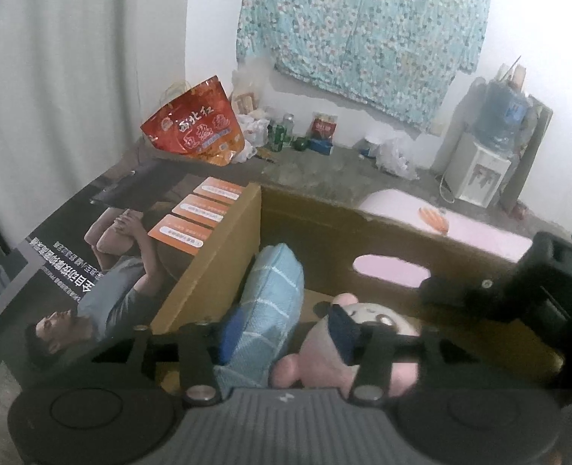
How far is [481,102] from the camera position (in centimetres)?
125.3

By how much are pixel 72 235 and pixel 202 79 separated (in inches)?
42.10

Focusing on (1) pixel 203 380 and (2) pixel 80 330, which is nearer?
(1) pixel 203 380

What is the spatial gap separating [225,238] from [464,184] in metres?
1.62

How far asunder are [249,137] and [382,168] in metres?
0.76

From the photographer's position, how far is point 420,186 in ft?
4.85

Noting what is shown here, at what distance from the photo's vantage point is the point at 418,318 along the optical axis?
27.9 cm

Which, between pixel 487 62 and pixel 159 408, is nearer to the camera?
pixel 159 408

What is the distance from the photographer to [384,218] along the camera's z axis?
0.741 ft

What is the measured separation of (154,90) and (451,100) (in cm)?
157.5

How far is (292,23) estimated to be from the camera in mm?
1224

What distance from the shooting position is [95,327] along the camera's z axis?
27.9cm

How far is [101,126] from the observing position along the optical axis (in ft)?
2.98

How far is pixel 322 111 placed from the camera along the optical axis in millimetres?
1560

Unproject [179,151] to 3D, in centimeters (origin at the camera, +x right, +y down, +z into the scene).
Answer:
(-45.0, -34.4, 110.2)

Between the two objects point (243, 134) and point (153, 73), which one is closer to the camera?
point (153, 73)

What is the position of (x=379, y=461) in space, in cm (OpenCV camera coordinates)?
(1.7, 4.2, 3.7)
